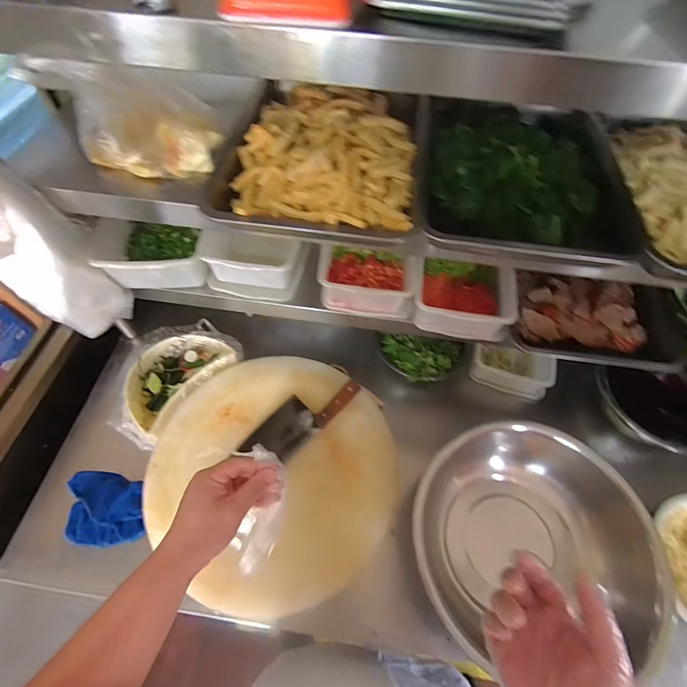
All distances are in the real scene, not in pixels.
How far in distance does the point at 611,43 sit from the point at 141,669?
0.986 m

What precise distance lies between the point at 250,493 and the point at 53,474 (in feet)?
1.964

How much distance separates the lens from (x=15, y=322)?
166.4cm

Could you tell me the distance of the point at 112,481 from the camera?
0.752 m

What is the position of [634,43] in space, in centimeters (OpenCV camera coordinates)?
(41.7, -43.0, 52.9)

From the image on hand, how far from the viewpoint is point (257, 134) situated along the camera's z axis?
547 mm

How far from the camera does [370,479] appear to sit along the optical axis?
699 millimetres

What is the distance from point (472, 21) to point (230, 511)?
0.571 metres

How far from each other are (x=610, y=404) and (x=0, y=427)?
1226 millimetres

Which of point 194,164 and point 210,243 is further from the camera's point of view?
point 210,243

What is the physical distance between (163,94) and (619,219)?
0.615 meters

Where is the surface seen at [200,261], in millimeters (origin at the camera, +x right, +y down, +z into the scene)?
(-263, -150, 676)

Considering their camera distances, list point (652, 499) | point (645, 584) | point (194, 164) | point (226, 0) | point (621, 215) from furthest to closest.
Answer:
point (652, 499)
point (645, 584)
point (194, 164)
point (621, 215)
point (226, 0)

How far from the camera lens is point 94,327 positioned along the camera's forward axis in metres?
0.689

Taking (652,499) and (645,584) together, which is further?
(652,499)

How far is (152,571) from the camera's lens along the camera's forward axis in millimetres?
382

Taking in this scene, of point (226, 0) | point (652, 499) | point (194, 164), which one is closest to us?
point (226, 0)

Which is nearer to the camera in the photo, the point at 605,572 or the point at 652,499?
the point at 605,572

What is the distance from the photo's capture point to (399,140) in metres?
0.559

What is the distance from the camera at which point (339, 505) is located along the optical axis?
0.682m

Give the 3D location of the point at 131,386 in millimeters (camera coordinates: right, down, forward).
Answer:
(-455, 92, 789)

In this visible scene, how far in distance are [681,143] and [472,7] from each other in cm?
42.3

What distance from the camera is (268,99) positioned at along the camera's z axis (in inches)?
25.32
